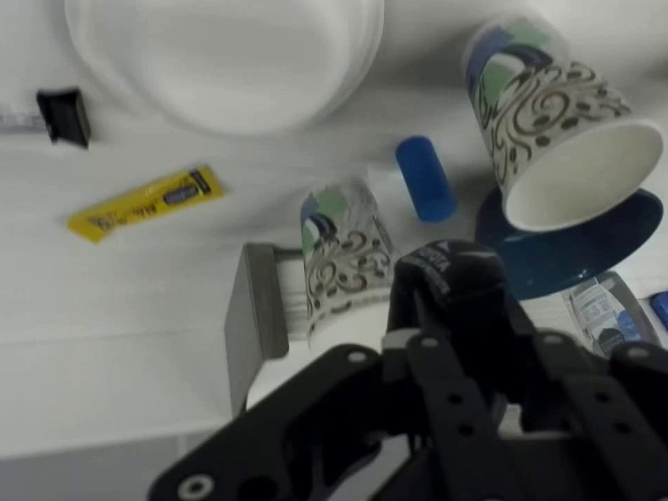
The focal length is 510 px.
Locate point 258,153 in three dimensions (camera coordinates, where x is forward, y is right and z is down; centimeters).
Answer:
(35.9, -5.2, -6.7)

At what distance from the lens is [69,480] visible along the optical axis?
64.9 centimetres

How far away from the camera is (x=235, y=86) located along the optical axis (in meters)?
0.252

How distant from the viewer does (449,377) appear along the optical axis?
103 mm

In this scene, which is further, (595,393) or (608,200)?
(608,200)

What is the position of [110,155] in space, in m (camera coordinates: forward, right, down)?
(0.336, -0.141, -0.060)

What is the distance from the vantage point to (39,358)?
58.4 cm

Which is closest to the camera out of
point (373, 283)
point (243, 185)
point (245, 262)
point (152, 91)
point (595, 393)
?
point (595, 393)

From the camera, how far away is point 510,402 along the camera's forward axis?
0.442ft

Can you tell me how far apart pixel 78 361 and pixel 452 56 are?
0.522m

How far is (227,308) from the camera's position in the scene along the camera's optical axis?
1.824 ft

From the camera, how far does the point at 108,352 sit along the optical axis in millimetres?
607

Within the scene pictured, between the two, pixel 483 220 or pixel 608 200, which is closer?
pixel 608 200

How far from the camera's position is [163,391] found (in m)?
0.638

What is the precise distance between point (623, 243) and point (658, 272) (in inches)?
13.13

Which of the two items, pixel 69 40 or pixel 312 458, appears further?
pixel 69 40

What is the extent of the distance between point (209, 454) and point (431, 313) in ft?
0.250

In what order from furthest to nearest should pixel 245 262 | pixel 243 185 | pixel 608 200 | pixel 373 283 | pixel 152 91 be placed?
pixel 245 262
pixel 243 185
pixel 373 283
pixel 608 200
pixel 152 91

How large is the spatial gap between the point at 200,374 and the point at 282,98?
47.1 centimetres

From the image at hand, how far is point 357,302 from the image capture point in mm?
330

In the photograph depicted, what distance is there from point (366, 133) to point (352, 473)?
28.3cm

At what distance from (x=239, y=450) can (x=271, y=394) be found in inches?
0.69

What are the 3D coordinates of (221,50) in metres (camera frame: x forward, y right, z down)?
(0.235, -0.050, -0.090)
